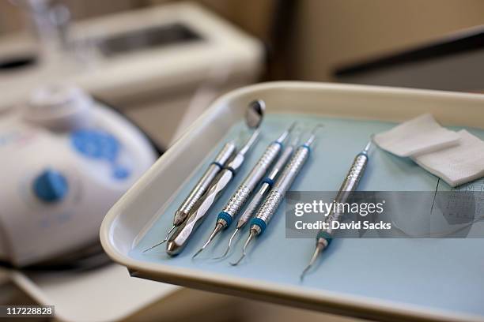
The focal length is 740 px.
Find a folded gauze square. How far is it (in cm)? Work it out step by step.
Position in the image: (416, 136)
Endpoints: (374, 140), (456, 133)
Size in the image = sqrt((456 - 374)**2 + (140 - 133)**2) = 82 px
Physical size ~ 6.3 cm
Distance from the camera = focal length * physical size / size in the image = 740 * 6.3 / 82 = 56.9 cm
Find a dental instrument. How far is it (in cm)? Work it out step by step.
Position in the image: (209, 198)
Endpoints: (169, 253), (262, 110)
Size in the image = sqrt((262 - 169)**2 + (253 - 110)**2) = 171 px
Physical size ~ 12.1 cm
Distance from the camera = focal length * physical size / size in the image = 740 * 12.1 / 171 = 52.4 cm
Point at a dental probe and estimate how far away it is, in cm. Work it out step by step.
Position in the image: (340, 198)
Endpoints: (302, 278), (370, 140)
Size in the image = sqrt((370 - 302)**2 + (278 - 140)**2) = 154 px
Physical size ~ 11.0 cm
Distance from the camera = focal length * physical size / size in the image = 740 * 11.0 / 154 = 52.9 cm
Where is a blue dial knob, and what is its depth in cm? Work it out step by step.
Position in the image: (51, 186)
Endpoints: (33, 183), (67, 189)
Size in the image = sqrt((67 - 33)**2 + (189 - 183)**2) = 35 px
Physical size ~ 3.6 cm
Distance from the camera = focal length * physical size / size in the image = 740 * 3.6 / 35 = 76.1 cm
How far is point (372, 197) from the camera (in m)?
0.525
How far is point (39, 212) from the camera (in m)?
0.779
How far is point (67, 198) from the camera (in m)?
0.792
